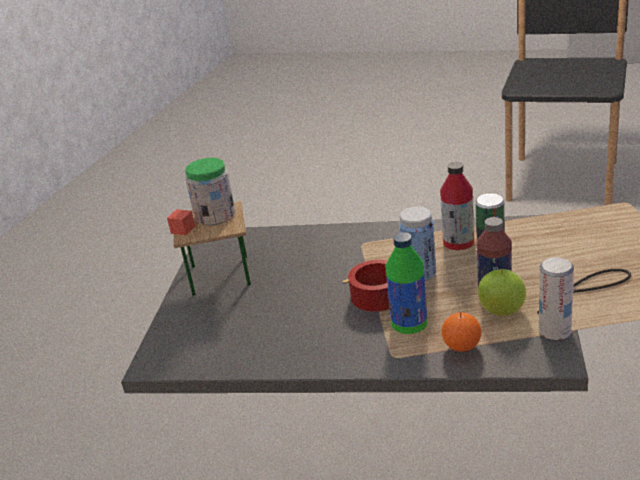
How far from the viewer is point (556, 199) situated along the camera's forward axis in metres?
3.244

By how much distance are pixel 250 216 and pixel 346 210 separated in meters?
0.412

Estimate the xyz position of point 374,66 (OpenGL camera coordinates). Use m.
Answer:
(0.331, 1.055, -4.915)

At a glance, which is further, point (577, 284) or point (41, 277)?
point (41, 277)

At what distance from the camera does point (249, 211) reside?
348.6 cm

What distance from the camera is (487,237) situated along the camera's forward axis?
55.81 inches

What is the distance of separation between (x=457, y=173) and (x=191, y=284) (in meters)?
0.556

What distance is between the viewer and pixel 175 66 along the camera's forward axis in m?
4.836

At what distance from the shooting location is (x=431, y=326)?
4.619ft

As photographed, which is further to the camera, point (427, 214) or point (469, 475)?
point (469, 475)

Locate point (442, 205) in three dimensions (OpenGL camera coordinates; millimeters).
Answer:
(240, 67, -1581)

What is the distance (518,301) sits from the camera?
1.371m

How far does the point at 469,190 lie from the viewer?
1556 millimetres

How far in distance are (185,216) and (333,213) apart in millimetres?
1871

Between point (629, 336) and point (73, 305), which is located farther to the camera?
point (73, 305)

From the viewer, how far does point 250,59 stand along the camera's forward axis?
17.542 ft

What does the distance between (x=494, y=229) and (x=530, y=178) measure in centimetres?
211.6

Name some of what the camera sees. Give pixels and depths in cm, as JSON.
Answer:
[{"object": "jar", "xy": [210, 191], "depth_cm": 152.0}]
